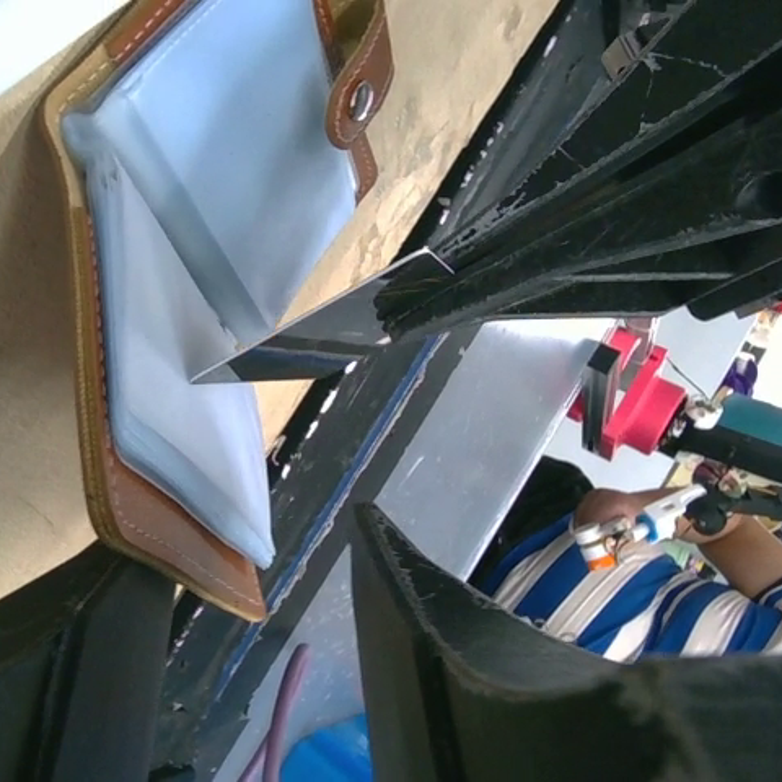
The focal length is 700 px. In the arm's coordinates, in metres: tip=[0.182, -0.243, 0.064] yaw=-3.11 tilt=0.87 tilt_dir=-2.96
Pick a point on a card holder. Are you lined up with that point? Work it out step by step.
Card holder: at (209, 114)
Spot straight below the gripper: (238, 495)
Gap right in the image ≈ 0.038 m, after correcting for the viewing angle (in raw pixels, the point is left of the landing spot)
Gap up in the image ≈ 0.061 m
Image right, in the arm's axes = (cos(yaw), sin(yaw)) = (cos(-3.11), sin(-3.11)) = (-1.000, -0.032)
Image up, in the arm's axes = (-sin(yaw), cos(yaw)) = (0.032, -1.000)
Move = gap right * image right + gap up * image up = 0.038 * (-1.000, -0.032) + 0.061 * (0.032, -1.000) = (-0.036, -0.062) m
New position = tip + move = (0.182, -0.243) + (-0.036, -0.062) = (0.146, -0.305) m
Length of the move = sqrt((-0.036)^2 + (-0.062)^2) = 0.072 m
Lined up (within 0.02 m)? 0.072 >= 0.02, so no
